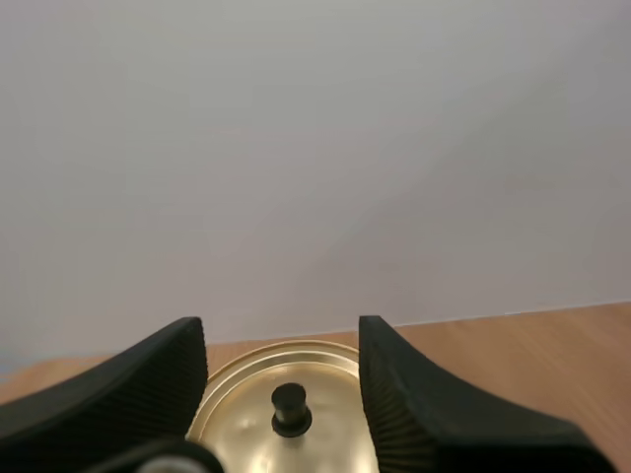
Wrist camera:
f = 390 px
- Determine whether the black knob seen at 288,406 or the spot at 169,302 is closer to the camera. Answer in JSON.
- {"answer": "black knob seen at 288,406"}
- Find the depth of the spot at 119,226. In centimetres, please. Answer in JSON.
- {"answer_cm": 40.5}
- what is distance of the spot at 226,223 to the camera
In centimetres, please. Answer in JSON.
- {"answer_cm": 41.2}
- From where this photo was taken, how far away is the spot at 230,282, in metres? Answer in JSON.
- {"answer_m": 0.439}
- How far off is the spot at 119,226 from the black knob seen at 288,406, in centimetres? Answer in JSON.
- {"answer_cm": 28.1}
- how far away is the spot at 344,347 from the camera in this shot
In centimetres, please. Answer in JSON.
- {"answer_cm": 32.1}
